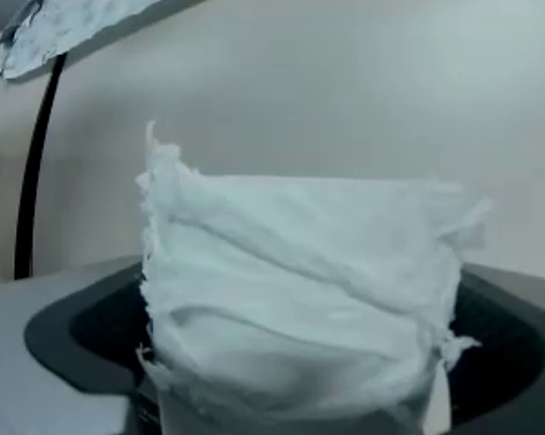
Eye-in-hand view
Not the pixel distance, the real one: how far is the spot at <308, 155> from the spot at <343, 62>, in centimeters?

Approximately 8.0 cm.

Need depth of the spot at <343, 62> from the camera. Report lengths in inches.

It's roughly 7.3 in from the lens.

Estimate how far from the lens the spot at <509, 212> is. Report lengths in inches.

That's 5.5 in.

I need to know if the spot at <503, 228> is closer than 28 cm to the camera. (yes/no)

yes

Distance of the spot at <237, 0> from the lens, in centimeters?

Approximately 23.8 cm.

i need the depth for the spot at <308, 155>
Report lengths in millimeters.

About 202 mm.

